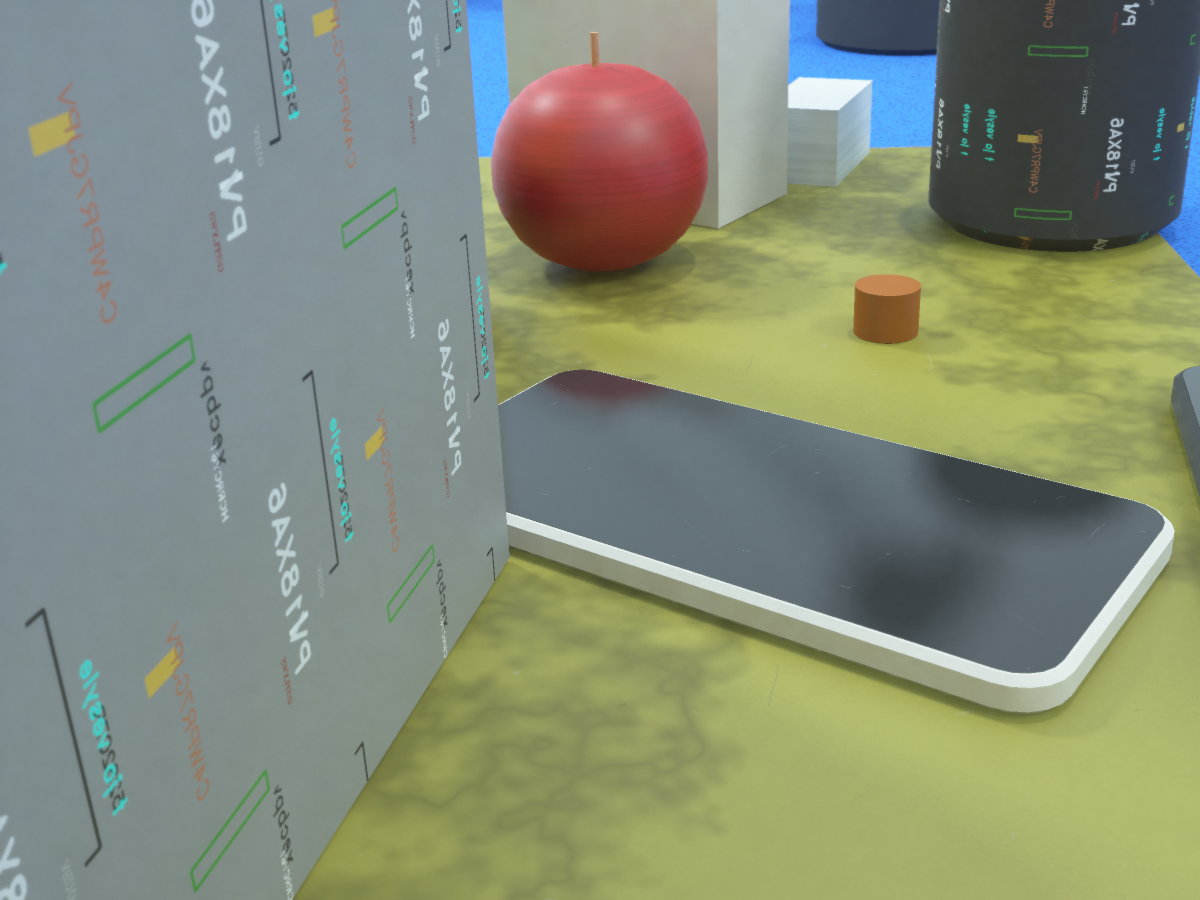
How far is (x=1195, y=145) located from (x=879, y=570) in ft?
1.298

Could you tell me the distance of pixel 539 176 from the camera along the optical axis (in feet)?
1.437

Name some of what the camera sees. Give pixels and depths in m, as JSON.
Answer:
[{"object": "phone", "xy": [829, 536], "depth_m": 0.292}]

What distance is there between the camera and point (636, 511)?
1.001ft

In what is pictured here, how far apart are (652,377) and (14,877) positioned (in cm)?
25.9

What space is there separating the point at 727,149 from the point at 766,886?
0.331 metres

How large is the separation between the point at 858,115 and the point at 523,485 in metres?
0.309

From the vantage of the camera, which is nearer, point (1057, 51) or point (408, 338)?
point (408, 338)

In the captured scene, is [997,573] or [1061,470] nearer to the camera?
[997,573]

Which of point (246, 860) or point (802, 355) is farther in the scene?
point (802, 355)

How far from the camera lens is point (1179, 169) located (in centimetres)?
46.8

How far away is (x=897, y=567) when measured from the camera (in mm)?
280

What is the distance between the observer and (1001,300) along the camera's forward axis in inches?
17.05

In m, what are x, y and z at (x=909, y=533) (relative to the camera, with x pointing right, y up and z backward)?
(0.062, -0.017, -0.292)

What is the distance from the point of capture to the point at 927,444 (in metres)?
0.347

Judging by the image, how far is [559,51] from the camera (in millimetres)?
517

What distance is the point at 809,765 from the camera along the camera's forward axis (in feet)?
0.788

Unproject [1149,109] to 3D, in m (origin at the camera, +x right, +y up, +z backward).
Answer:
(0.169, 0.105, -0.448)
